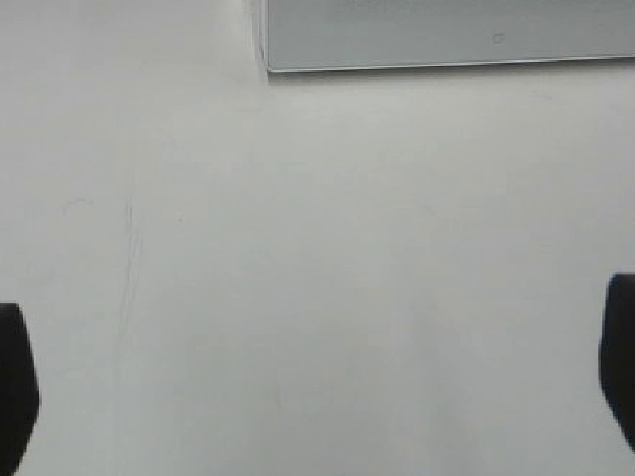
Okay, how far behind the spot at (535,473) does the spot at (384,13) sit?
A: 4.7cm
B: 7.1cm
C: 10.6cm
C
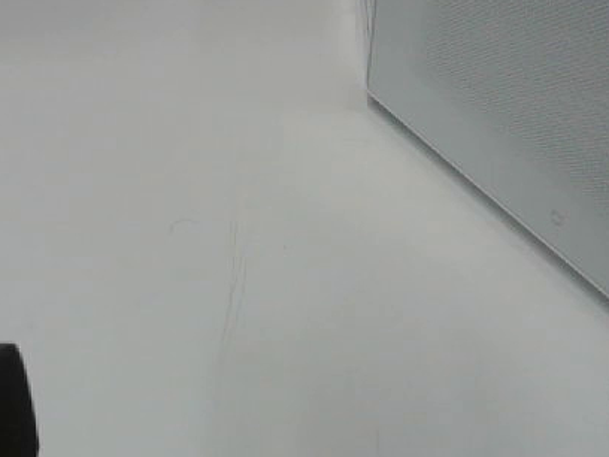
Okay, how far behind the spot at (594,87) does the spot at (430,24) sit?
A: 4.6cm
B: 8.2cm
B
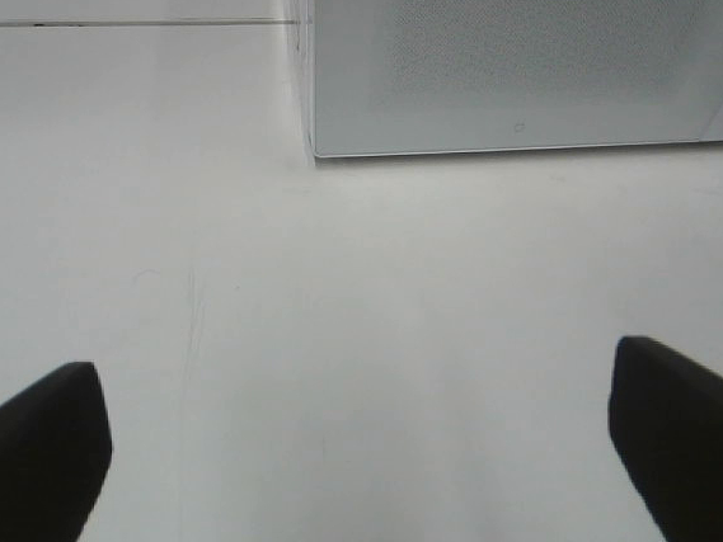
Okay, how far behind the spot at (696,471) does the spot at (395,254) sit?
A: 38.6cm
B: 24.0cm
A
